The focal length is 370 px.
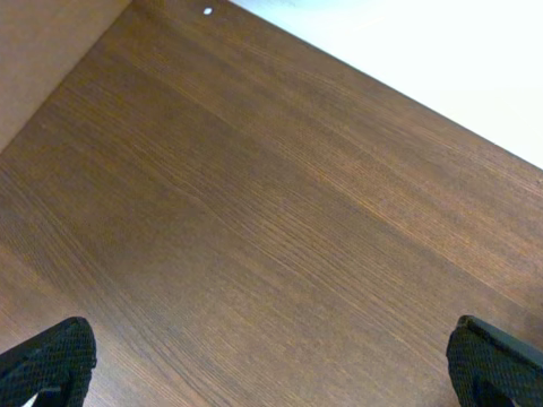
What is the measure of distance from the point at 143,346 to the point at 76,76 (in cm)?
36.9

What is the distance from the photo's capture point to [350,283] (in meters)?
0.40

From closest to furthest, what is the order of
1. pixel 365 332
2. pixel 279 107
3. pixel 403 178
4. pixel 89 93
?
pixel 365 332
pixel 403 178
pixel 279 107
pixel 89 93

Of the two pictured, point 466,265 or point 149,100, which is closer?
point 466,265

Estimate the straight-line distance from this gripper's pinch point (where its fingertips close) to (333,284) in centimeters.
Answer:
32.0

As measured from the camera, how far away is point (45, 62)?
0.47m

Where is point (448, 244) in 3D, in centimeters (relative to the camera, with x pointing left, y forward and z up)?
(-19.6, 40.1, -4.6)

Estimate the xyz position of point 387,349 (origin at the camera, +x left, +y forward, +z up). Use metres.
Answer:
(-0.122, 0.380, -0.154)

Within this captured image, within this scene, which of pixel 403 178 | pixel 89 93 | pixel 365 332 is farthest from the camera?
pixel 89 93

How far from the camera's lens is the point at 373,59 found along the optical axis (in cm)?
46.3

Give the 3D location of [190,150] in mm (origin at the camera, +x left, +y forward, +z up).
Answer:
(100, 460, 65)

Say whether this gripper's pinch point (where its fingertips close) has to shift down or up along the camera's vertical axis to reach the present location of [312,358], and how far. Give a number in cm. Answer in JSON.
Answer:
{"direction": "down", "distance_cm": 13.0}

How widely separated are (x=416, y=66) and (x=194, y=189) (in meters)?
0.32

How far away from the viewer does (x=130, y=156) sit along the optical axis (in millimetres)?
466

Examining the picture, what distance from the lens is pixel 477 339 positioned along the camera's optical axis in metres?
0.08

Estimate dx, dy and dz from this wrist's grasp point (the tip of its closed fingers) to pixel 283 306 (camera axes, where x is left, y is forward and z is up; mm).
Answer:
(-12, 307, -79)

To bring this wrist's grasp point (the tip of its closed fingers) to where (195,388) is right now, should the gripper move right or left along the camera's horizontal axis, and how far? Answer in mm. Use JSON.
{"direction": "left", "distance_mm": 82}

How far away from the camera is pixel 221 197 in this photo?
441 mm

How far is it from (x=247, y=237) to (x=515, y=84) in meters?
0.37

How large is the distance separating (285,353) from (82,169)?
1.101 feet

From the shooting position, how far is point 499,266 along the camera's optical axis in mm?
390

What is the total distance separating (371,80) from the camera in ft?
1.51

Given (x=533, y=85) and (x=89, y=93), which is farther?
(x=89, y=93)

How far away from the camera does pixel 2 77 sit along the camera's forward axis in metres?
0.44

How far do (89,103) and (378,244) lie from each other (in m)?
0.41

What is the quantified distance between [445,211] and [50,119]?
1.681 feet

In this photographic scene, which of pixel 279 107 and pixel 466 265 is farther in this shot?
pixel 279 107
